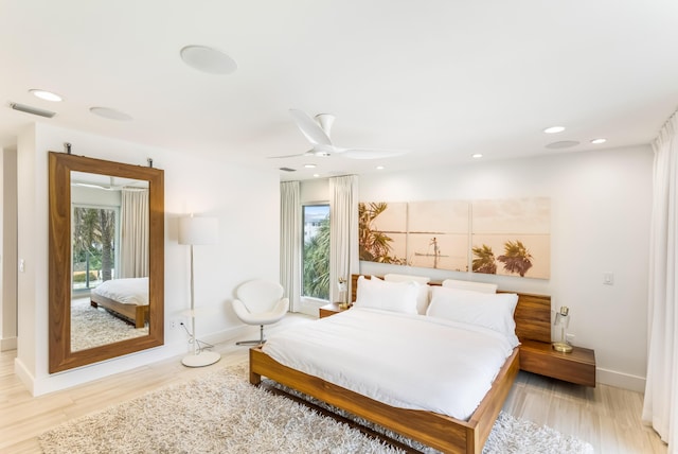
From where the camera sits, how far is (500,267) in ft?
13.0

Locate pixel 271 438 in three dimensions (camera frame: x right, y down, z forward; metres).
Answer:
(-0.50, 1.57, 2.36)

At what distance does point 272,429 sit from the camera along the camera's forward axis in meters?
2.46

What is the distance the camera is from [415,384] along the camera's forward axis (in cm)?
221

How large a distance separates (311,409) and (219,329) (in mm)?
2231

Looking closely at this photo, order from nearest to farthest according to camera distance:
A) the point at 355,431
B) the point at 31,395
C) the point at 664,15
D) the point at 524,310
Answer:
1. the point at 664,15
2. the point at 355,431
3. the point at 31,395
4. the point at 524,310

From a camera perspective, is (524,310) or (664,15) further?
(524,310)

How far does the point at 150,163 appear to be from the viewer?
11.9 ft

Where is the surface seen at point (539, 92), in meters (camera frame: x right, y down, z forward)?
(1.30, -0.87, 2.06)

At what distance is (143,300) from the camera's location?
142 inches

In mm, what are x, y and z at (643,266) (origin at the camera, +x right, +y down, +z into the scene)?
(3083, 402, 3213)

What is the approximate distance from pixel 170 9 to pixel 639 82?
8.42 feet

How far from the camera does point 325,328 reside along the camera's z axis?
3.31 meters

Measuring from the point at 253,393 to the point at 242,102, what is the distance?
2550 millimetres

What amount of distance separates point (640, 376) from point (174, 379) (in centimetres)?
477

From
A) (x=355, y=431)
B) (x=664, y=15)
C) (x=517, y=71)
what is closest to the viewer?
(x=664, y=15)

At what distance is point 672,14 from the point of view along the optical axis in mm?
1296

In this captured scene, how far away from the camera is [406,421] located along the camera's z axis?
2.18 metres

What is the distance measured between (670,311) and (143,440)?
157 inches

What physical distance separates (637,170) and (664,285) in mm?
1341

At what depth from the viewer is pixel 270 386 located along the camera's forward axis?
316 cm

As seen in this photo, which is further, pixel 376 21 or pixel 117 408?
pixel 117 408
